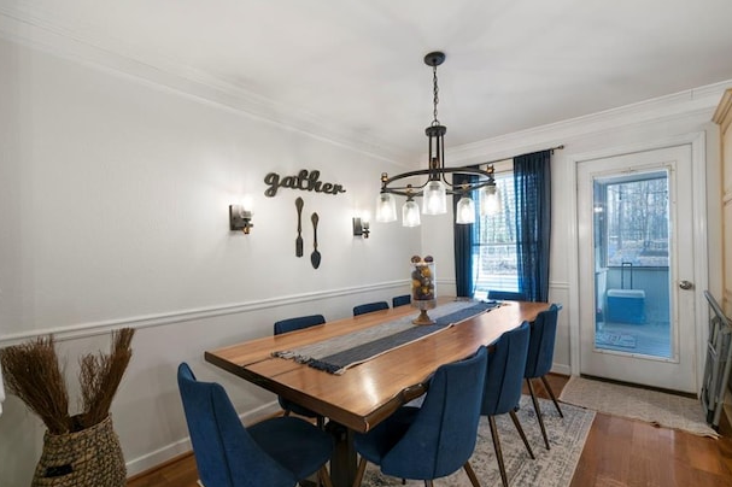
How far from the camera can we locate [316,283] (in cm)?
334

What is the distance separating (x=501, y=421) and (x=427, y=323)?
1058 mm

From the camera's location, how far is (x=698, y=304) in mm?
2989

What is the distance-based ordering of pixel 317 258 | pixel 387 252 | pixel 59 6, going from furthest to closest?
pixel 387 252 > pixel 317 258 > pixel 59 6

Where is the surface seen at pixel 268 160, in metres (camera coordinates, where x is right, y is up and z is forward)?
(-0.83, 0.71, 2.98)

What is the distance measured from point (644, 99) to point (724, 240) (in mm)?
1351

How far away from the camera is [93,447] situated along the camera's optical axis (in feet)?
5.57

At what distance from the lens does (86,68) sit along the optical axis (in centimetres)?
206

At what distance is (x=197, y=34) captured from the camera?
2054mm

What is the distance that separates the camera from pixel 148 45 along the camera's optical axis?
7.07 ft

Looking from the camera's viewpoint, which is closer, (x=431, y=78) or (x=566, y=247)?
(x=431, y=78)

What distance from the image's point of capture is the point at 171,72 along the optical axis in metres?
2.36

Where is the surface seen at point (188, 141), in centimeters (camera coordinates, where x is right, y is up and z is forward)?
(-126, 72, 248)

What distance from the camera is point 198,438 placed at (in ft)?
4.41

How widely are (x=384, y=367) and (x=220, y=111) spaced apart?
2.24 meters

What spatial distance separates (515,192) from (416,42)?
2311 millimetres

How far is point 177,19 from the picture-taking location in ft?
6.33

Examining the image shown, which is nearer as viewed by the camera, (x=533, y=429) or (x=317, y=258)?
(x=533, y=429)

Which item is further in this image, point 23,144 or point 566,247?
point 566,247

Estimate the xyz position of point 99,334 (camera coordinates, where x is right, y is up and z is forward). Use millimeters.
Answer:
(-1573, -539, 2067)

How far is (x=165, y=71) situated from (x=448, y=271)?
3.60 metres

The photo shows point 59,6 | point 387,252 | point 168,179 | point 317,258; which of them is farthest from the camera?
point 387,252

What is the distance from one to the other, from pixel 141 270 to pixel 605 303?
161 inches
